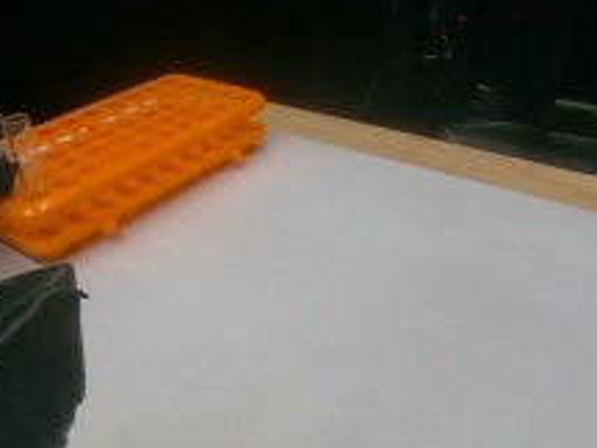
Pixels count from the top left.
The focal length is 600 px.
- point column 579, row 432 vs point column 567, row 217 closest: point column 579, row 432
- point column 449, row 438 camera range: 276 mm
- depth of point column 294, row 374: 314 mm
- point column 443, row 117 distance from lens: 2053 mm
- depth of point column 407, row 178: 489 mm
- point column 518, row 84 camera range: 1852 mm
